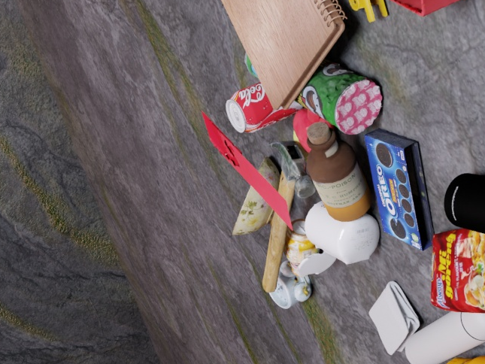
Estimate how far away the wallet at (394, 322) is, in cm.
105.0
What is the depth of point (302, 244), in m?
1.151
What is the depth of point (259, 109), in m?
0.985
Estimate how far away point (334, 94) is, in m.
0.882
